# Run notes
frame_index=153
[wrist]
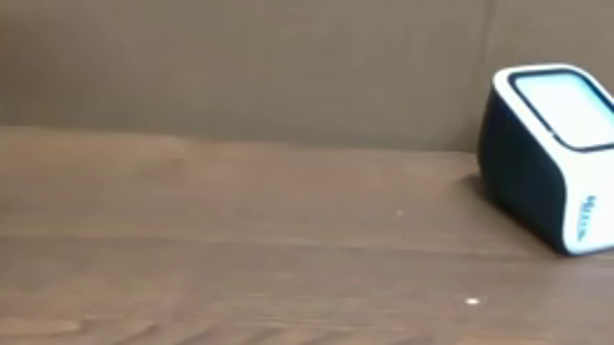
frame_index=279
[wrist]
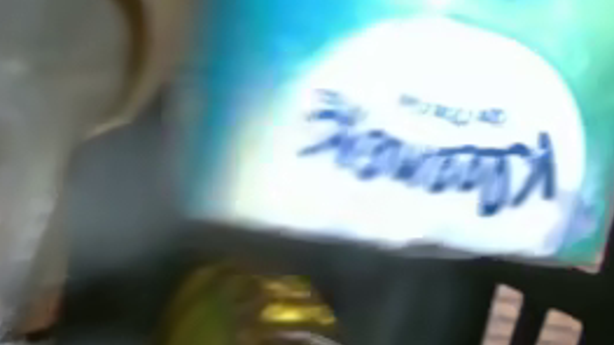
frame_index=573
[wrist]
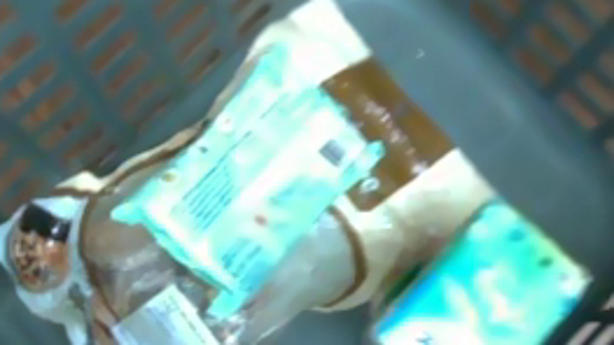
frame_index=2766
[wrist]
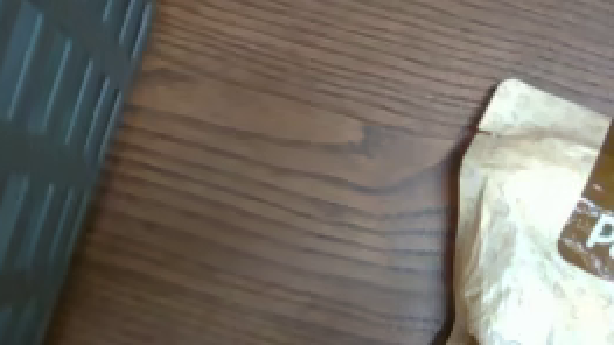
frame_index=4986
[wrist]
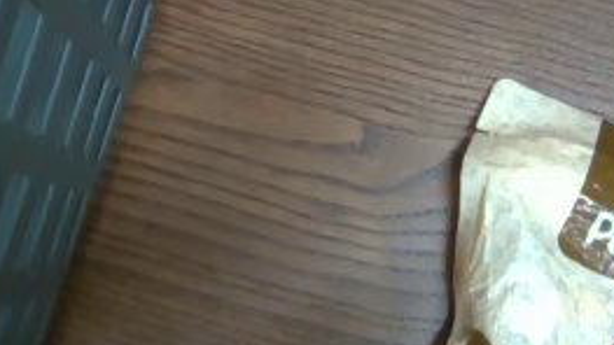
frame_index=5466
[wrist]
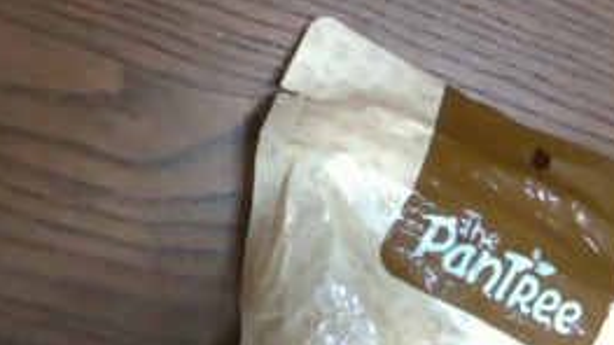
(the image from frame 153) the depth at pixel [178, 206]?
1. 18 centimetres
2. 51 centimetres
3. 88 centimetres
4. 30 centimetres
2

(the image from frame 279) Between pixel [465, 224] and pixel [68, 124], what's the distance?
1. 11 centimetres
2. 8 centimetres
1

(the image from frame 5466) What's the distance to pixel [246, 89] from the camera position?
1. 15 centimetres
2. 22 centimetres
2

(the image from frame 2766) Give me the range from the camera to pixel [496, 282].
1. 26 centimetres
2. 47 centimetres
1

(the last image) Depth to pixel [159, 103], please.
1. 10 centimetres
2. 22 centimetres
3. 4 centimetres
2

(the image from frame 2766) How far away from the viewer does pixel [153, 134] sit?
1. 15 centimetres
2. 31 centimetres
2

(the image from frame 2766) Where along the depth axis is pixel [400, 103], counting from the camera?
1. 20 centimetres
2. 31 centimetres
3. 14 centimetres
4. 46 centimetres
2

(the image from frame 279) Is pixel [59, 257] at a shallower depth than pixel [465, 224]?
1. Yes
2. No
2

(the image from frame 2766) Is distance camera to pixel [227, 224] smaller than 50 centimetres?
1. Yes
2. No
1

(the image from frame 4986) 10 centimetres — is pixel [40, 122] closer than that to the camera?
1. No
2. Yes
1

